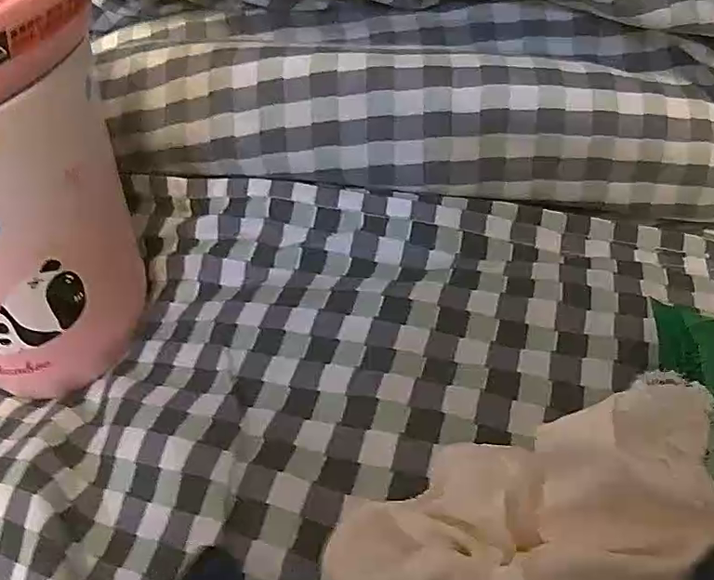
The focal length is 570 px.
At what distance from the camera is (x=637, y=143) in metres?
0.186

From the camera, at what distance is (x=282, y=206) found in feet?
0.711

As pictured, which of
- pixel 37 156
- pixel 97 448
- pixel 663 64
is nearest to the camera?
pixel 37 156

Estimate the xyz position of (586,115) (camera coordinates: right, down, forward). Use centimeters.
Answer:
(7.7, -6.4, 18.5)

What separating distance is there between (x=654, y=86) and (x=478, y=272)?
0.317ft

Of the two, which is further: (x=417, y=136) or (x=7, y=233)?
(x=417, y=136)

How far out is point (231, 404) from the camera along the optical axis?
0.163 meters

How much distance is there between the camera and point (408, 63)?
0.191 meters

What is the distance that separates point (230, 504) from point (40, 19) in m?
0.130

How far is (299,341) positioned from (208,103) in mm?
99

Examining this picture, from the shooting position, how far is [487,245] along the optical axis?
19.9 cm

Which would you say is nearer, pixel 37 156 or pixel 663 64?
pixel 37 156

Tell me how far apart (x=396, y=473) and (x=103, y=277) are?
0.367ft

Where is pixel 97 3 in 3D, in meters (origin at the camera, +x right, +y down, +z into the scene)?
(-0.120, -0.130, 0.214)

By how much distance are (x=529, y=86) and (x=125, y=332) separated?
0.531ft

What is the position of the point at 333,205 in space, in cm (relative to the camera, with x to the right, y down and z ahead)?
(-0.9, -3.2, 21.4)

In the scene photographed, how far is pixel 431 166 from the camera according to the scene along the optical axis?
0.666 feet

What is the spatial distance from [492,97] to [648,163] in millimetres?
62

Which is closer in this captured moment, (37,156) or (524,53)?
(37,156)

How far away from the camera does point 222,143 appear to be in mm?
211

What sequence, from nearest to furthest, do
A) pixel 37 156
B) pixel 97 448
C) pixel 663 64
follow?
1. pixel 37 156
2. pixel 97 448
3. pixel 663 64

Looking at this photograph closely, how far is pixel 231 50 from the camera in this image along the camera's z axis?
7.99 inches

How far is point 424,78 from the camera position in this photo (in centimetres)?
19.1
